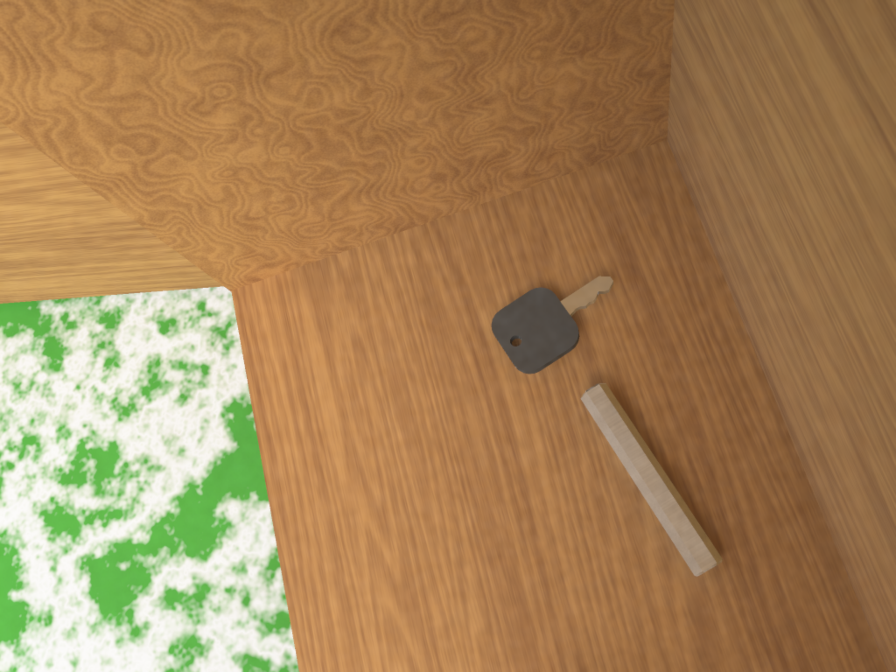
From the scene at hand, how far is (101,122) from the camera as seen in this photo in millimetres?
213

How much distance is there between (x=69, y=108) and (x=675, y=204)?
19.3 centimetres

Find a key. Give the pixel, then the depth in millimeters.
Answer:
(543, 325), 281 millimeters

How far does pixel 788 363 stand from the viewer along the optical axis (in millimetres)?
230

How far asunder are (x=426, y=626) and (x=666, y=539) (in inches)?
3.19

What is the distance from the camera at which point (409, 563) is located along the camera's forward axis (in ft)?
0.888

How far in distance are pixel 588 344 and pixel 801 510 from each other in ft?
0.274

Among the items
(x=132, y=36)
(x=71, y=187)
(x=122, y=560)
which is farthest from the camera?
(x=122, y=560)

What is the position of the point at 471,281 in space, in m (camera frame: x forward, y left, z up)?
(0.296, -0.008, 0.020)

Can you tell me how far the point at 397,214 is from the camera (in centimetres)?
29.5

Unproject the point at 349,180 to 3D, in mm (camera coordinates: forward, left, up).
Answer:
(267, 32, 51)

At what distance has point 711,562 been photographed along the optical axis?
0.243 metres

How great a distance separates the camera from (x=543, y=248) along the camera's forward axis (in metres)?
0.293

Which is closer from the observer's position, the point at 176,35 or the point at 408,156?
the point at 176,35

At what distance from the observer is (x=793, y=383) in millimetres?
232

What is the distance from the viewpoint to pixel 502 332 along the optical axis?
0.929 ft

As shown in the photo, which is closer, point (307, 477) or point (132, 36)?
point (132, 36)

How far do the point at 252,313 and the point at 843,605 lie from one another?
8.69 inches
